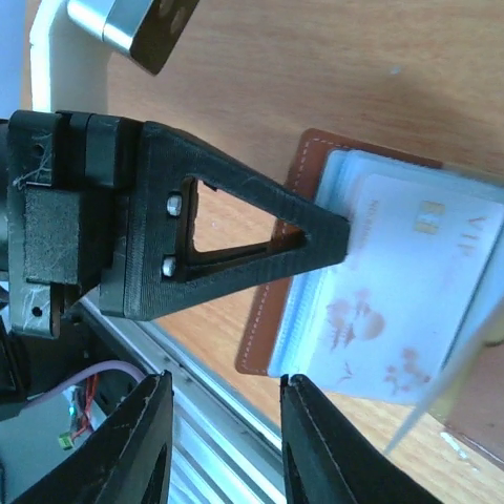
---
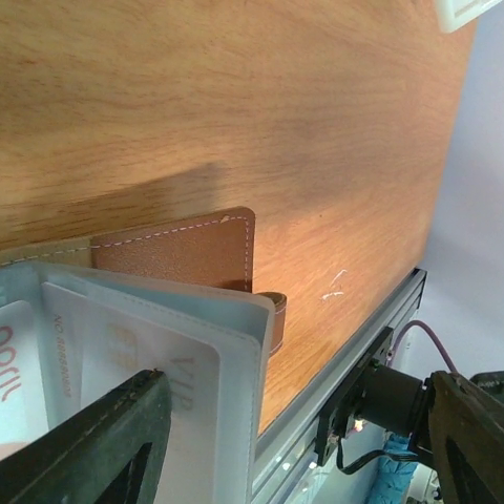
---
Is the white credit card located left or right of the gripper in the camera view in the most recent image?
left
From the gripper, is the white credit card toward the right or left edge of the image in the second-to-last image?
right
